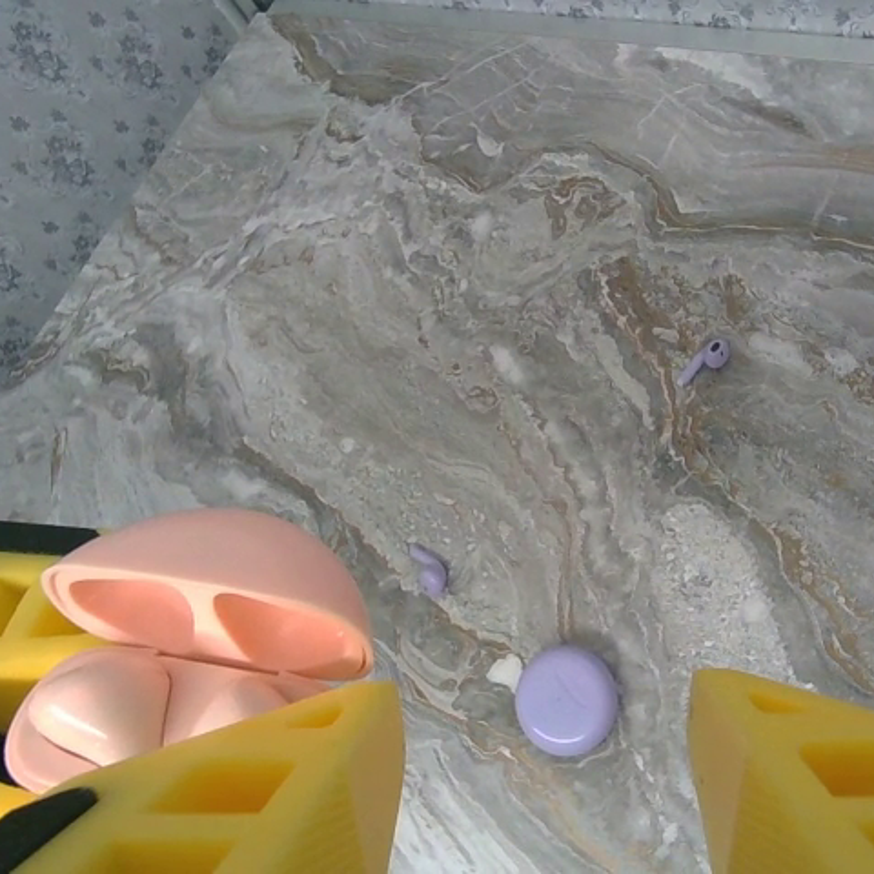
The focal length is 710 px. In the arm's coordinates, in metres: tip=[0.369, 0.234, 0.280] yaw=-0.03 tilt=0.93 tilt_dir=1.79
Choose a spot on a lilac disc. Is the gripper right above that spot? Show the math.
Lilac disc: pixel (567, 692)
Spot straight below the gripper: (732, 750)
Error right in the image ≈ -0.070 m
Error up in the image ≈ 0.027 m
Image right, in the arm's axes = (cos(yaw), sin(yaw)) = (cos(-0.03), sin(-0.03)) = (1.000, -0.030)
Image up, in the arm's axes = (-sin(yaw), cos(yaw)) = (0.030, 1.000)
Move = error right × image right + error up × image up = -0.070 × (1.000, -0.030) + 0.027 × (0.030, 1.000) = (-0.069, 0.029) m
New position = tip + move = (0.369, 0.234) + (-0.069, 0.029) = (0.300, 0.263) m
Distance to move = √((-0.069)² + 0.029²) = 0.075 m
Lined up (within 0.02 m)? 0.075 ≥ 0.02, so no
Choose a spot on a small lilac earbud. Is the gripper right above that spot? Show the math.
Small lilac earbud: pixel (434, 574)
Spot straight below the gripper: (732, 750)
Error right in the image ≈ -0.145 m
Error up in the image ≈ 0.092 m
Image right, in the arm's axes = (cos(yaw), sin(yaw)) = (cos(-0.03), sin(-0.03)) = (1.000, -0.030)
Image up, in the arm's axes = (-sin(yaw), cos(yaw)) = (0.030, 1.000)
Move = error right × image right + error up × image up = -0.145 × (1.000, -0.030) + 0.092 × (0.030, 1.000) = (-0.142, 0.096) m
New position = tip + move = (0.369, 0.234) + (-0.142, 0.096) = (0.227, 0.330) m
Distance to move = √((-0.142)² + 0.096²) = 0.171 m
Lined up (within 0.02 m)? 0.171 ≥ 0.02, so no
